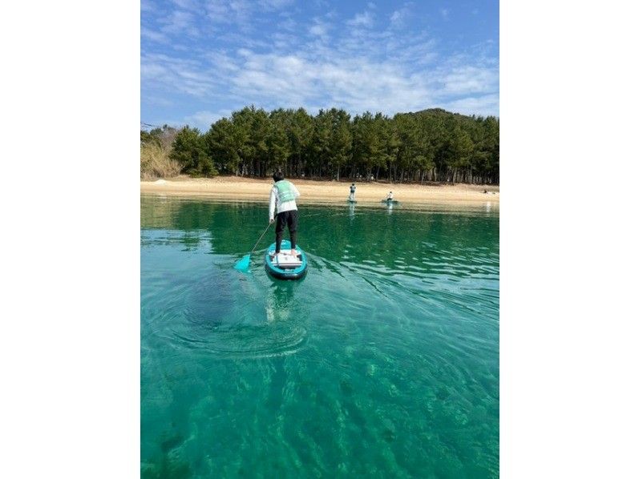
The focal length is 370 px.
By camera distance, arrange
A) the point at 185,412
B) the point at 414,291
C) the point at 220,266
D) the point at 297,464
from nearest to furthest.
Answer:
the point at 297,464, the point at 185,412, the point at 414,291, the point at 220,266

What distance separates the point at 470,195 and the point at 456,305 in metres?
51.1

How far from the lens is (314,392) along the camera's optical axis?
179 inches

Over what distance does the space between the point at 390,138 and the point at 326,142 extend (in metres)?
11.0

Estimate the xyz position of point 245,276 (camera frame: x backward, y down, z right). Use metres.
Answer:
(-9.37, 0.95, -1.89)

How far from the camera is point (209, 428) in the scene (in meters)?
3.91

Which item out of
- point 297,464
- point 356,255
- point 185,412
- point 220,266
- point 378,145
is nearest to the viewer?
point 297,464

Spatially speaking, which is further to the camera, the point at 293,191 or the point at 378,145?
the point at 378,145

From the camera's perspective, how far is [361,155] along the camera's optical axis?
62365mm

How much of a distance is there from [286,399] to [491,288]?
673 cm

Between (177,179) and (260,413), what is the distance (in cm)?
6129

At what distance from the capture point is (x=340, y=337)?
6.05 m

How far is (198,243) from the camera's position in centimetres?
1385

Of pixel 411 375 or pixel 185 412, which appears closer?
pixel 185 412

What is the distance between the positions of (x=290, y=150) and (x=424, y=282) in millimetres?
58531

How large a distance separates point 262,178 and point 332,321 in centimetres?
6130

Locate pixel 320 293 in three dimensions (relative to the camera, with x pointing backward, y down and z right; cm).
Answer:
(-822, 121, 2)

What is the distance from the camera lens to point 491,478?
11.5 feet

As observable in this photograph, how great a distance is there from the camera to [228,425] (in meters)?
3.95

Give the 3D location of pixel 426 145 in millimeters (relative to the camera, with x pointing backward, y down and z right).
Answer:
(-66226, -17068, 19456)

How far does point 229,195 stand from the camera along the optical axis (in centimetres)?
4526

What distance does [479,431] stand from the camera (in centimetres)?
406

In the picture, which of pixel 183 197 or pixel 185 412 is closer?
pixel 185 412
